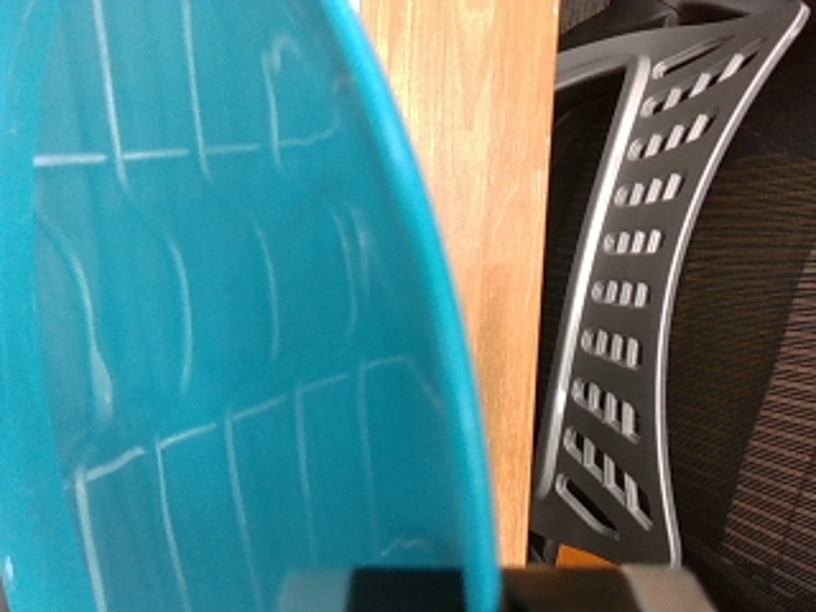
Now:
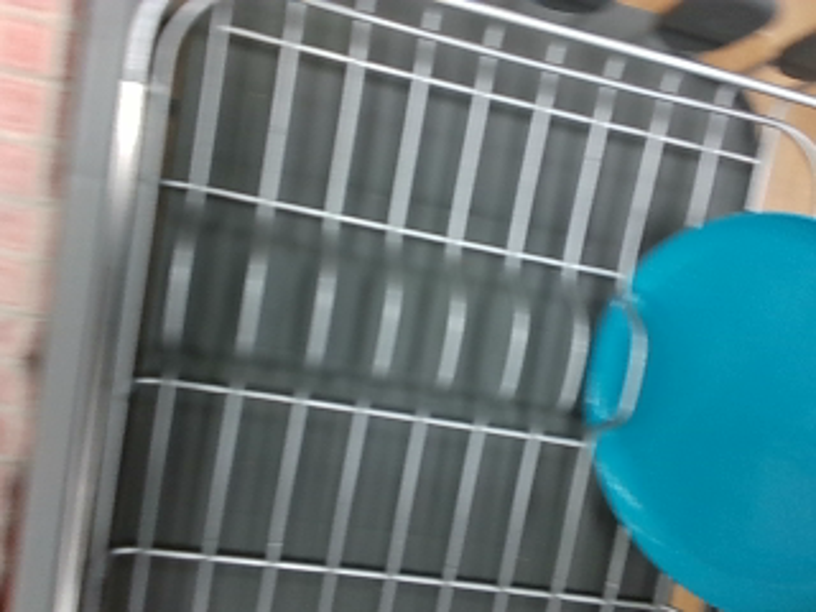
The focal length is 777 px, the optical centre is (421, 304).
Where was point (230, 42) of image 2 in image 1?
out of view
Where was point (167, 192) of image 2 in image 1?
out of view
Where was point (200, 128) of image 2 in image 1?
out of view
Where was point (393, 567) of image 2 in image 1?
out of view
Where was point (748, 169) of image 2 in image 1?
out of view
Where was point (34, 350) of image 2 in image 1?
out of view
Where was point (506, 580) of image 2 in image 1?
out of view
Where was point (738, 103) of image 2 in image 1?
out of view
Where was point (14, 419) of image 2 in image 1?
out of view
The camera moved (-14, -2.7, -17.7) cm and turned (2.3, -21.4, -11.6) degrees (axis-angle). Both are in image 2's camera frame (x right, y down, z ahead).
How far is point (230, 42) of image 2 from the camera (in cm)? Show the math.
Match in image 1: out of view, so can't triangulate
Estimated depth ≈ 36.4 cm
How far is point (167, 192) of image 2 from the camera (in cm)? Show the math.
Match in image 1: out of view, so can't triangulate
Estimated depth ≈ 36.3 cm
